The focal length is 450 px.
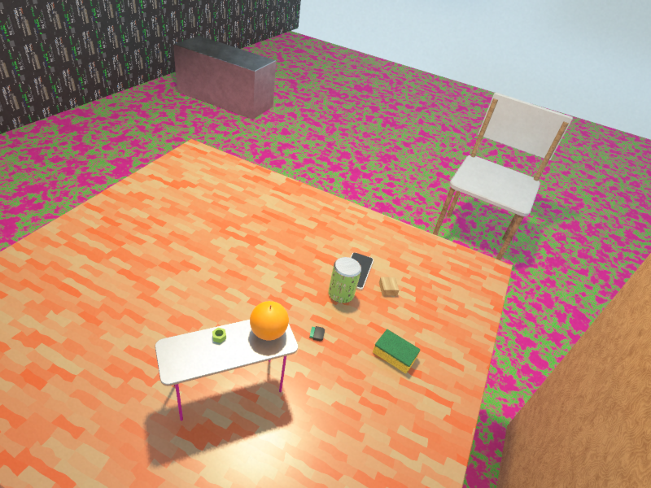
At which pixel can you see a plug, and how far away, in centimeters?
[317, 333], 112.9 centimeters

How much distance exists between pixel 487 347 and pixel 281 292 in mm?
563

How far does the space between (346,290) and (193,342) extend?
444 mm

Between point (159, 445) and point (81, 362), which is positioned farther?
point (81, 362)

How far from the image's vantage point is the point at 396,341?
1114 millimetres

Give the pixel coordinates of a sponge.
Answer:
(396, 350)

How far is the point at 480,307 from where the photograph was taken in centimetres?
129.1

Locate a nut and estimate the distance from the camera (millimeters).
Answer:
(219, 332), 907 millimeters

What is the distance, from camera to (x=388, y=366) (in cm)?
109.7

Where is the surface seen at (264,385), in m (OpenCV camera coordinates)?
(-0.136, 0.317, 1.013)

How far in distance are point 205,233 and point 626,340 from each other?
120.2 centimetres

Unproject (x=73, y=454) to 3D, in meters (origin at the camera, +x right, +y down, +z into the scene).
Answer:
(-0.475, 0.397, 0.850)

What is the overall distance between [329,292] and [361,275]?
0.130m

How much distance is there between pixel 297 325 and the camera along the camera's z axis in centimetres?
115.1

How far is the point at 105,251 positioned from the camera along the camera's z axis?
1.251 m

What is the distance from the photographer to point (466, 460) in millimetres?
947

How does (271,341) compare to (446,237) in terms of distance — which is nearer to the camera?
(271,341)

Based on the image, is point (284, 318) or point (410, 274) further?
point (410, 274)

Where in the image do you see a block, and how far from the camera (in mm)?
(388, 286), 1269 mm

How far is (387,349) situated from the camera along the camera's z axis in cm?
109.2

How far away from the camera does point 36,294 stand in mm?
1110
